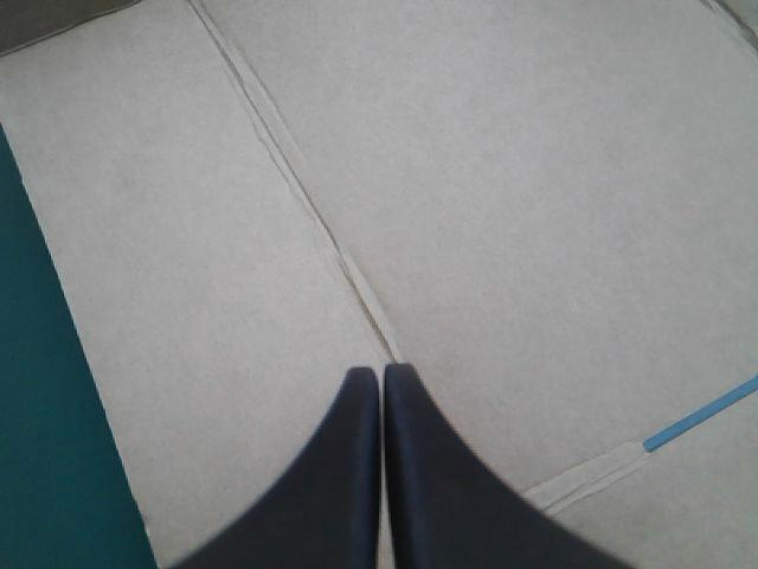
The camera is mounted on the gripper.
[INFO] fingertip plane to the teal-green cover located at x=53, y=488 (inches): 3.2
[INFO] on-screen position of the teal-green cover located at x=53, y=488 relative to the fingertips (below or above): below
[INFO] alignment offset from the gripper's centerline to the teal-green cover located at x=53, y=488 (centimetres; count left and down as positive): 12.4, 9.3
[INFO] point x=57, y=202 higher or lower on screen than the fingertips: higher
